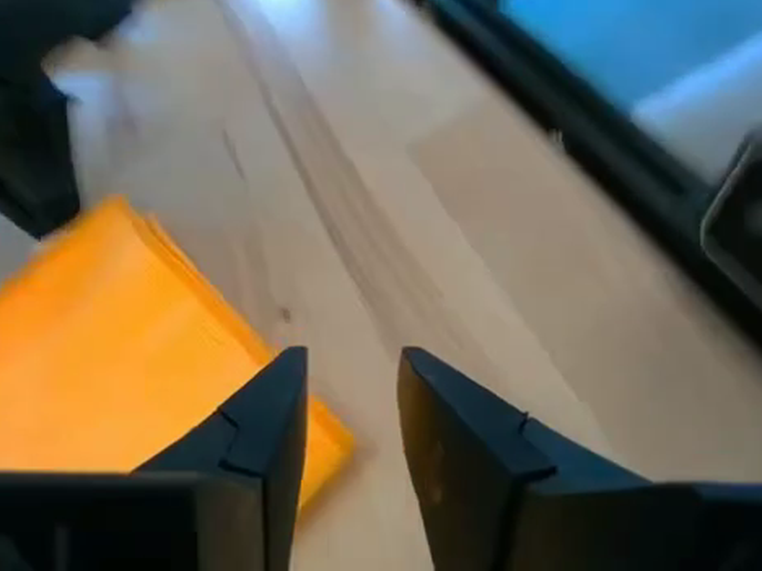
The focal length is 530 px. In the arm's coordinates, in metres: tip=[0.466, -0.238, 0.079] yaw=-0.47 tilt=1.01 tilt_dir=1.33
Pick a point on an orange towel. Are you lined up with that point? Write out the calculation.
Orange towel: at (103, 352)
Spot straight below the gripper: (420, 471)
Error right in the image ≈ -0.135 m
Error up in the image ≈ 0.066 m
Image right, in the arm's axes = (cos(yaw), sin(yaw)) = (cos(-0.47), sin(-0.47)) = (0.892, -0.453)
Image up, in the arm's axes = (-sin(yaw), cos(yaw)) = (0.453, 0.892)
Move = error right × image right + error up × image up = -0.135 × (0.892, -0.453) + 0.066 × (0.453, 0.892) = (-0.091, 0.120) m
New position = tip + move = (0.466, -0.238) + (-0.091, 0.120) = (0.375, -0.118) m
Distance to move = √((-0.091)² + 0.120²) = 0.151 m
Lined up (within 0.02 m)? 0.151 ≥ 0.02, so no
